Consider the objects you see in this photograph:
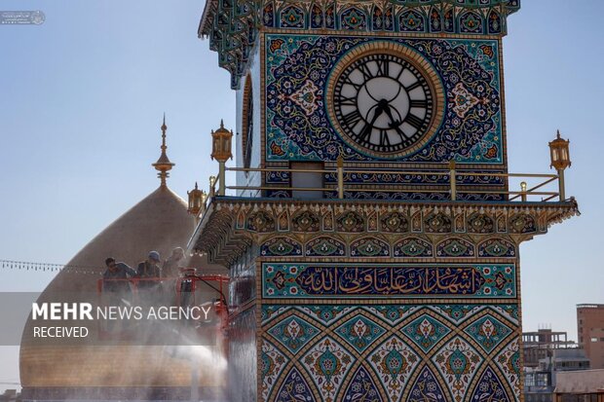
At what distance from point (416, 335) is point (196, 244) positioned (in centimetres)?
571

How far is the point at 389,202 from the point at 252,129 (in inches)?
128

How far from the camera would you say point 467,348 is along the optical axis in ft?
60.2

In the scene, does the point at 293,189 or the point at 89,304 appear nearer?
the point at 293,189

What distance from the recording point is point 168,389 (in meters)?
33.2

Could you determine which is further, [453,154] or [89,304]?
[89,304]

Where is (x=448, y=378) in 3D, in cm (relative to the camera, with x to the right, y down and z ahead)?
(221, 267, 1825)

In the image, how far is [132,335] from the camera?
94.6 ft

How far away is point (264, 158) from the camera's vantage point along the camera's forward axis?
60.8 ft

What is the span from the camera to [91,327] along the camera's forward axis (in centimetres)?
3531

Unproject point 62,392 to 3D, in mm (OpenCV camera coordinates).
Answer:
(-6927, 5559, 35062)

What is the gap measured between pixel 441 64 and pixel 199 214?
566 cm

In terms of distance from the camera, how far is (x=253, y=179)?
65.6ft

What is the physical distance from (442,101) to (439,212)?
197cm

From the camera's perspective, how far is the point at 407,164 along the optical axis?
18906mm

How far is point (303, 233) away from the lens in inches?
711

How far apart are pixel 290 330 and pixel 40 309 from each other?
70.7 feet

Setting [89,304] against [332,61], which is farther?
[89,304]

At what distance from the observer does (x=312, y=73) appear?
18.9 m

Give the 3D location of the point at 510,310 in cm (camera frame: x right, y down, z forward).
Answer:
(321, 168, 1859)

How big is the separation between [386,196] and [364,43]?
2.46m
